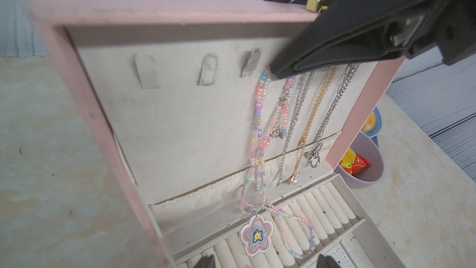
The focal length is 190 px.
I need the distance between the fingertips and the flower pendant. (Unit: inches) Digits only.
4.2
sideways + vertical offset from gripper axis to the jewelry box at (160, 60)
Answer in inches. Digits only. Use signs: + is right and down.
-1.6, -3.2
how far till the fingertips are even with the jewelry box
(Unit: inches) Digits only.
1.0
